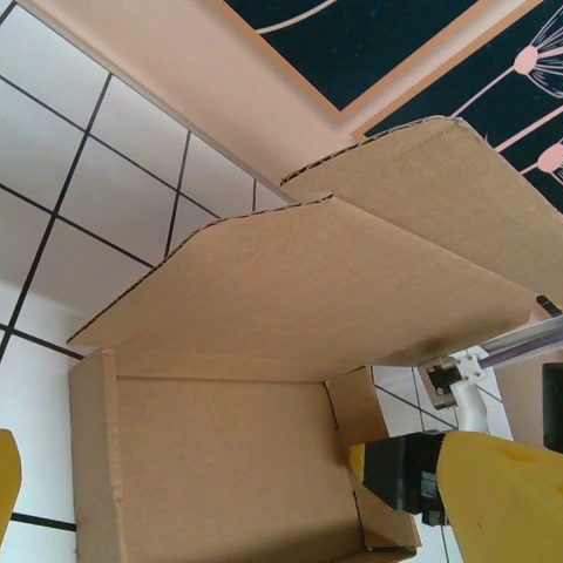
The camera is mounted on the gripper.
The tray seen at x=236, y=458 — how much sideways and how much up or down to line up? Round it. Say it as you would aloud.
Right by one centimetre, down by twenty-one centimetres.
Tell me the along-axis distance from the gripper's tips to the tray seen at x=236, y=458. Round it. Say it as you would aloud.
Twenty centimetres.
